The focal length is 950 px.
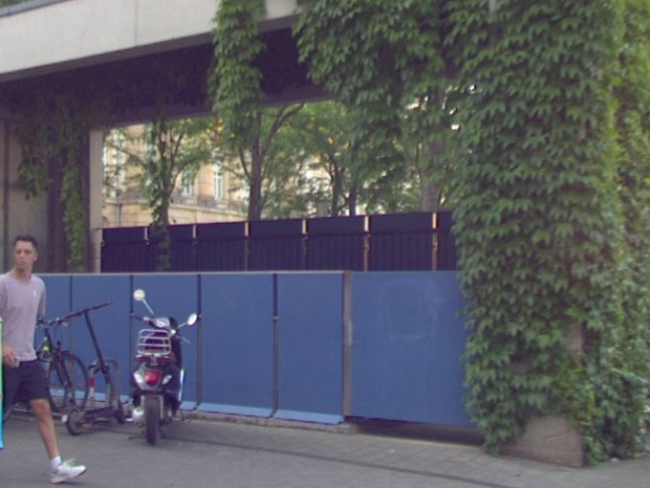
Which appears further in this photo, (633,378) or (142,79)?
(142,79)

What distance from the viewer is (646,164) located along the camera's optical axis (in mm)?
9432

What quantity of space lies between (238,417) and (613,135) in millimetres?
4514

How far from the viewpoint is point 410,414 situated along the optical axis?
9178 mm

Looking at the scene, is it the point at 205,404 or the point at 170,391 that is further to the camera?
the point at 205,404

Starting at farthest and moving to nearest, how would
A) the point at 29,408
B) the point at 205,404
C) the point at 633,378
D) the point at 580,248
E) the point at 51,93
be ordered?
1. the point at 51,93
2. the point at 205,404
3. the point at 633,378
4. the point at 580,248
5. the point at 29,408

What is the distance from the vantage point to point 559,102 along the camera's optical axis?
8363 millimetres

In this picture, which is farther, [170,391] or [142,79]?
[142,79]

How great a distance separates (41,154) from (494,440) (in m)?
7.70

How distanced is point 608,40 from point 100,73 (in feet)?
23.5

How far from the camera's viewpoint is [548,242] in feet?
27.7

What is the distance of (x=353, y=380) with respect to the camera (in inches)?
372

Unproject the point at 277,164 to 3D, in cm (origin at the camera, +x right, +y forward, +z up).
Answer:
(-248, 4870, 394)

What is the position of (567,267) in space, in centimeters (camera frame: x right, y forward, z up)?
(198, 831, -20)

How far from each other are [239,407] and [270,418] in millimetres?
439

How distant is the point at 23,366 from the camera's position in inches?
277

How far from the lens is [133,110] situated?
15.6 metres

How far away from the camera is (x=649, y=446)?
887 centimetres

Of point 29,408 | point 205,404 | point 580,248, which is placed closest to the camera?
point 29,408

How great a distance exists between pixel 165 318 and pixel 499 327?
328 cm

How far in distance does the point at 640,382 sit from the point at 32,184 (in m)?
8.75

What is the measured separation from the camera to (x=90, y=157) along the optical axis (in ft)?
53.1

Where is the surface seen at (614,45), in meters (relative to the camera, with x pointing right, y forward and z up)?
(2.43, 8.65, 1.64)
